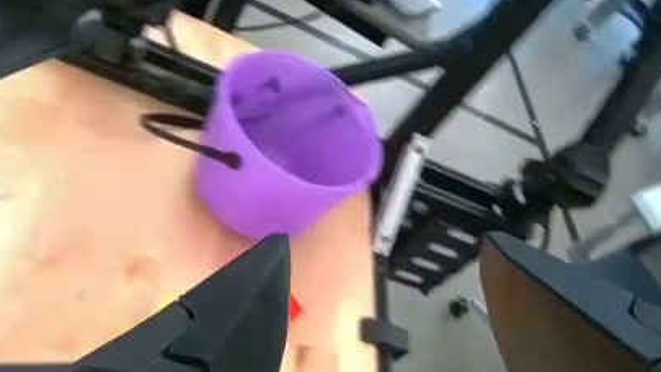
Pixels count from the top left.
The real-world distance between the spot at pixel (x=137, y=121) and the spot at pixel (x=268, y=212) is approximately 19.4 cm.
The scene depth at the spot at pixel (x=268, y=212) is 50.7 cm.
From the viewpoint of this photo, the spot at pixel (x=425, y=98) is 61.3 cm away.
The estimated depth of the spot at pixel (x=449, y=219) from the camera is 76.1 cm.
The real-world distance between the spot at pixel (x=46, y=22) and the spot at pixel (x=449, y=219) is approximately 63.8 cm.
